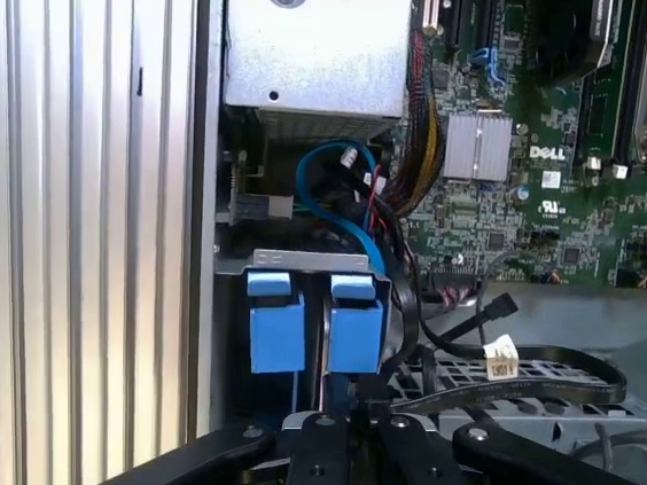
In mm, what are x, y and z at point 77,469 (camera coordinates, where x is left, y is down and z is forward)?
(184, 170, 329)

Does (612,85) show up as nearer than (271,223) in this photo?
No

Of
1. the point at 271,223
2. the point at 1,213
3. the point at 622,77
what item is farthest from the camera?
the point at 1,213

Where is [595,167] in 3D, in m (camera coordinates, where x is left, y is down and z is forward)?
(-0.179, -0.049, 0.300)

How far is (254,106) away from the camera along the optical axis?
0.510 feet

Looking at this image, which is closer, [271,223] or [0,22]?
[271,223]

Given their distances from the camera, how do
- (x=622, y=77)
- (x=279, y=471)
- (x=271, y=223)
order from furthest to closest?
(x=622, y=77), (x=271, y=223), (x=279, y=471)

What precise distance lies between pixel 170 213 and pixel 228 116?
0.17 m

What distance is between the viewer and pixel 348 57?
0.16 m

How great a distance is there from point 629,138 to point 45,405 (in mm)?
454

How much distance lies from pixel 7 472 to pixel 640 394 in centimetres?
44.1

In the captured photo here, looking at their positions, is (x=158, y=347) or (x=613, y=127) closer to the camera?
(x=613, y=127)

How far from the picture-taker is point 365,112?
15.9 cm

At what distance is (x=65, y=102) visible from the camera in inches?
11.88

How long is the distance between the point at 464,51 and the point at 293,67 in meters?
0.19

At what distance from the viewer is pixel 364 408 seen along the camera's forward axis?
0.13 meters

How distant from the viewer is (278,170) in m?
0.25

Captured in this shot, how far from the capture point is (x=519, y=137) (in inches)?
12.27

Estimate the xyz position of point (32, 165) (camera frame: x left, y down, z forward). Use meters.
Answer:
(0.197, -0.052, 0.303)

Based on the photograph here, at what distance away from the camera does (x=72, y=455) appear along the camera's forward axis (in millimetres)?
328

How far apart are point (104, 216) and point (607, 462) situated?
1.083 ft

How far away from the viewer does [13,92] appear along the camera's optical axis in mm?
297

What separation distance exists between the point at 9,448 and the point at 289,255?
0.30 m
